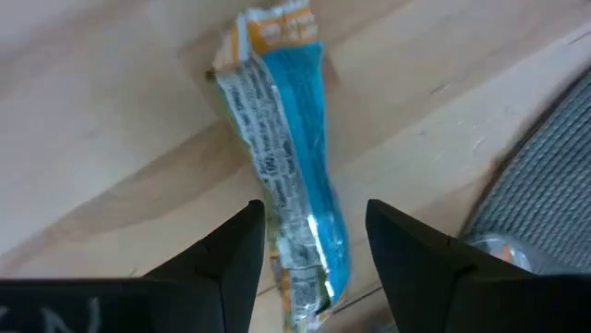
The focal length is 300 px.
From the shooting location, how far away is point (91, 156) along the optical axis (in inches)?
4.52

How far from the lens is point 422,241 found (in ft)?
0.240

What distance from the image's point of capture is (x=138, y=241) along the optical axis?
0.432 feet

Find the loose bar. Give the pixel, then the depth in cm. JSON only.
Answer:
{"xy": [294, 171], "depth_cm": 10.2}

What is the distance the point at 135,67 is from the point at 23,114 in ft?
0.144

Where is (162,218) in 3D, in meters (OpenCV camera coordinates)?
(-0.057, 0.024, 0.129)

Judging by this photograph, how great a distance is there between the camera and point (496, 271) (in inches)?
2.37

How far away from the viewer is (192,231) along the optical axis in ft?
0.437

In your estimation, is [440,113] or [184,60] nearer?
[184,60]

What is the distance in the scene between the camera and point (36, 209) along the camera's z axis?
0.397 ft

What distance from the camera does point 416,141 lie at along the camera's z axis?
0.430 ft

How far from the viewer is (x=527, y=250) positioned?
0.542 ft

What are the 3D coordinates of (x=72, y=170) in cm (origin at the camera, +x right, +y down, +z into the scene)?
(-8.6, 0.3, 11.6)

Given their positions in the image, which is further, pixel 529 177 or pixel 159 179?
pixel 529 177

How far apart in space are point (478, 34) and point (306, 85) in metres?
0.078

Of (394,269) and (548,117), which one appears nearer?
(394,269)

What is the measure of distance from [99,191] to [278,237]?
7.5 cm
